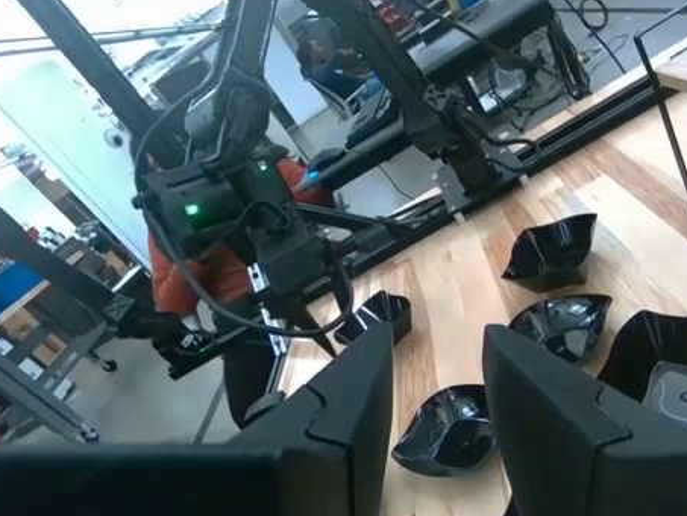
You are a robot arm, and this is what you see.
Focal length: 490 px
What's the straight distance from pixel (109, 69) over to pixel (616, 289), in m? No need to be exact. Digits only.
Answer:
0.68
What's the straight distance from pixel (55, 64) over to pixel (123, 99), in m? No need to be exact. Digits only.
Answer:
4.25
What's the straight distance from pixel (6, 12) over to pixel (401, 249), in m? No need to be exact. Digits only.
Answer:
4.45
what is distance of pixel (109, 69) to the camera
(Unit: m) No need to be exact. Digits only.
Answer:
0.69
Depth of pixel (616, 289) from the viewer, in m? No need to be exact. Digits only.
Answer:
0.42
